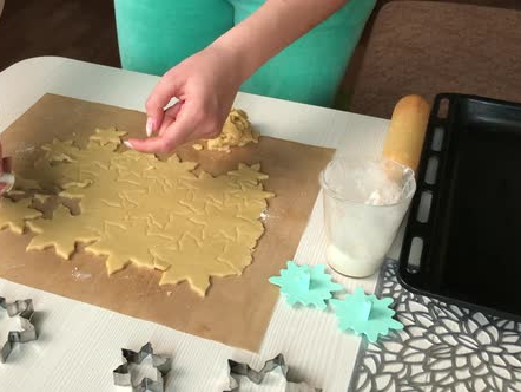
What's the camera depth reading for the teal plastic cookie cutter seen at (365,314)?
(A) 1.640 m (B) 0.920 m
(B)
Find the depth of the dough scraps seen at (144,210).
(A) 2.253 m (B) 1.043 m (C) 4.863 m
(B)
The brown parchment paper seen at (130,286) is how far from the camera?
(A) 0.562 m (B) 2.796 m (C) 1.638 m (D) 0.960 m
(D)
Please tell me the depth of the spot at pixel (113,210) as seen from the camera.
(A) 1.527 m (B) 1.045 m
(B)
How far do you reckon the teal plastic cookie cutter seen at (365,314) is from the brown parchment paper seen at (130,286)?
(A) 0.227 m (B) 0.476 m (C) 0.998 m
(A)
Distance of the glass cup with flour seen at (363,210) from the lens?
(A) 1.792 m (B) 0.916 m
(B)
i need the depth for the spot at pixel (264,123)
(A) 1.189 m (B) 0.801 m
(A)
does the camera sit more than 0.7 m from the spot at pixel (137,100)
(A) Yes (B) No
(A)
